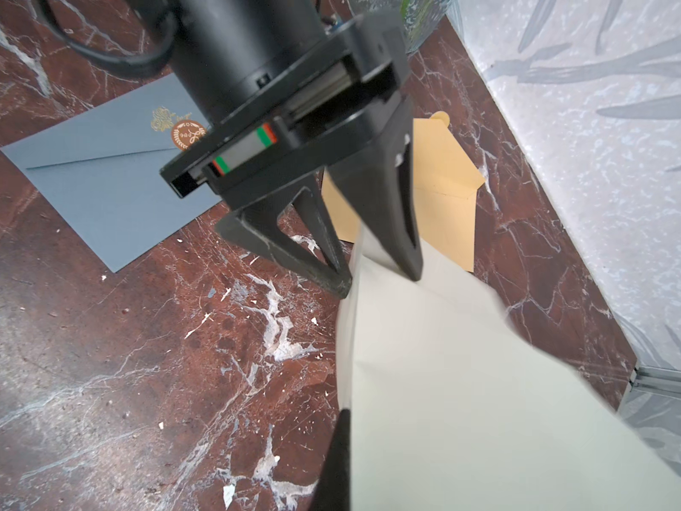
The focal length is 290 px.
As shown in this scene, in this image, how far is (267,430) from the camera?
0.26 metres

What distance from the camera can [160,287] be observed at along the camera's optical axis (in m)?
0.25

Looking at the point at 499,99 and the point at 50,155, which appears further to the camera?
the point at 499,99

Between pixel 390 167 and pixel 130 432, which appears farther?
pixel 130 432

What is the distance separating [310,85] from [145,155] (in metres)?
0.24

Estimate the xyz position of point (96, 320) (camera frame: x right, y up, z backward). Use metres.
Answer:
(-0.188, -0.047, -0.230)

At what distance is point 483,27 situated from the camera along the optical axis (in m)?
0.43

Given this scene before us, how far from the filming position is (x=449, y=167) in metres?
0.36

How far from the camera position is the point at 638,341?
51.9 cm

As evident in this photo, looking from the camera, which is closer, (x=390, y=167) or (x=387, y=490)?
(x=387, y=490)

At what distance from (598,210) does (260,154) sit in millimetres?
576

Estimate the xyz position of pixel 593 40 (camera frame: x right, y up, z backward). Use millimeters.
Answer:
(327, 258, -356)

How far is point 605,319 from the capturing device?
47.6cm

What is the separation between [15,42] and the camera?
0.774 feet

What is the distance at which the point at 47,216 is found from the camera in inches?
9.00

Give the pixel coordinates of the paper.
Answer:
(463, 399)

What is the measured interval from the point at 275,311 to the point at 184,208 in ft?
0.39

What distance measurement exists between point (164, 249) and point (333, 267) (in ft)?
0.55
